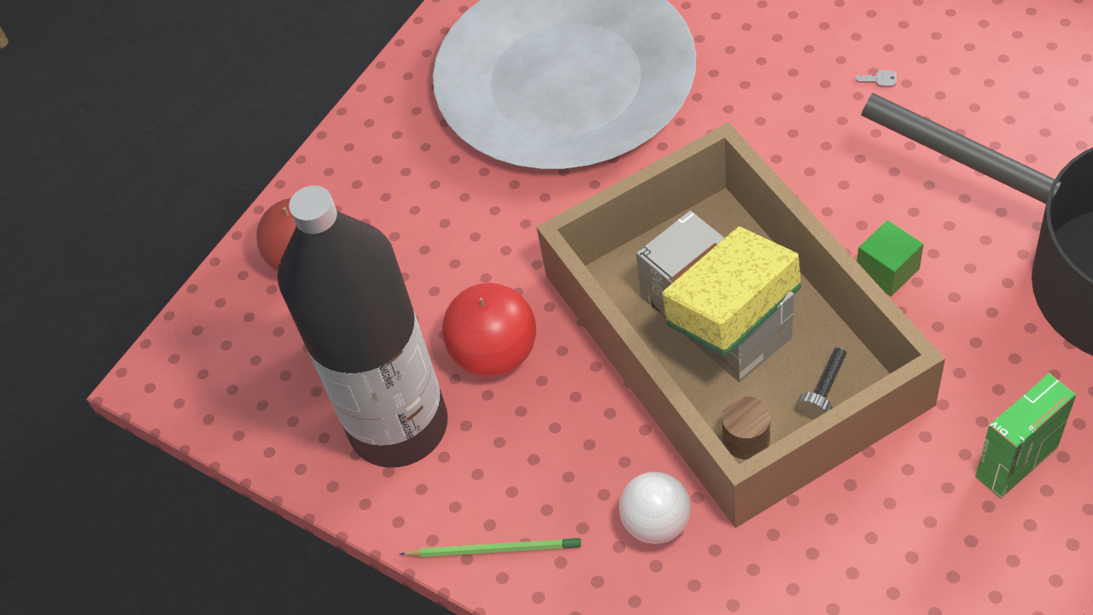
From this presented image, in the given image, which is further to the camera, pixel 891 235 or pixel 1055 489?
pixel 891 235

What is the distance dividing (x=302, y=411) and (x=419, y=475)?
0.127 m

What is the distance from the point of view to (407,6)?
8.694ft

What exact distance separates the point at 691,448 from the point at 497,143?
390mm

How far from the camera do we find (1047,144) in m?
1.391

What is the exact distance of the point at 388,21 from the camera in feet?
8.644

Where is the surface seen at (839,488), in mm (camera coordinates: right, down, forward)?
(237, 146, 1226)

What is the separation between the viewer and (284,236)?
1.353 m

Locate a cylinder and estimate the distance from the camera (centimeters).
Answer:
(745, 427), 122.1 centimeters

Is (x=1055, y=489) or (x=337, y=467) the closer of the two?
(x=1055, y=489)

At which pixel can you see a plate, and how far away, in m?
(564,78), 1.498 m

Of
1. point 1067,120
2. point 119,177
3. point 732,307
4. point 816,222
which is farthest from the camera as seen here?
point 119,177

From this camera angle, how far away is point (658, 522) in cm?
117.6

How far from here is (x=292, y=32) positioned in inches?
104.21

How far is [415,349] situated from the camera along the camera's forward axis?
1182mm

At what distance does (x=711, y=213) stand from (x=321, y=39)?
4.613 feet

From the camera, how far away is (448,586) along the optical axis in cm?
121.7

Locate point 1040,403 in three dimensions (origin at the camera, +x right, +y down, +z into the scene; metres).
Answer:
(0.374, 0.073, 1.150)

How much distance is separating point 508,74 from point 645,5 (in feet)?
0.507
